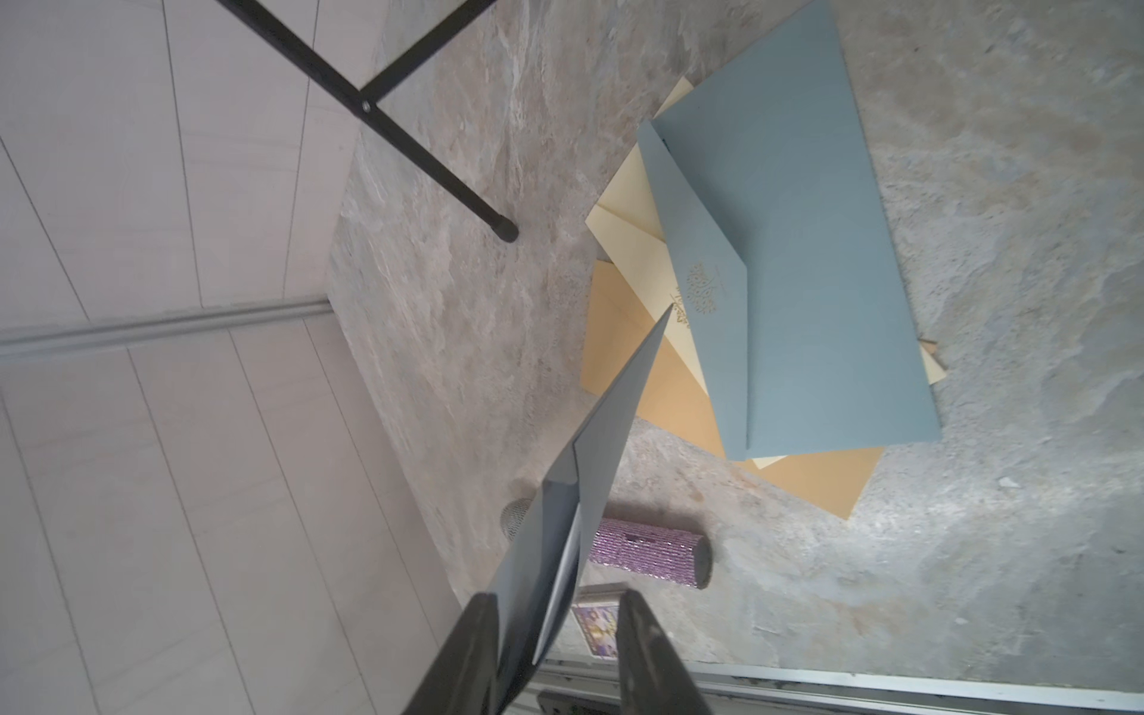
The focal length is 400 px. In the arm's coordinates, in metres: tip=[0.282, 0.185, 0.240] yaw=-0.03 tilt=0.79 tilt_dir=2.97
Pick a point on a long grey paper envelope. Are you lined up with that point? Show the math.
Long grey paper envelope: pixel (764, 140)
Going straight down, the gripper lands at: (555, 607)
Gap right in the picture ≈ -0.051 m, after correcting for the viewing angle (in raw pixels, the point is right of the landing spot)
Gap up in the picture ≈ 0.121 m
Picture right, in the arm's axes = (cos(yaw), sin(yaw)) = (cos(-0.03), sin(-0.03)) = (1.000, -0.030)
Picture up, in the arm's axes = (-sin(yaw), cos(yaw)) = (0.030, 1.000)
Move = gap right × picture right + gap up × picture up = -0.051 × (1.000, -0.030) + 0.121 × (0.030, 1.000) = (-0.047, 0.123) m
Target = tip + move = (0.282, 0.185) + (-0.047, 0.123) = (0.235, 0.308) m
Distance to move = √((-0.047)² + 0.123²) = 0.132 m
Lined up (within 0.02 m)? 0.132 ≥ 0.02, so no
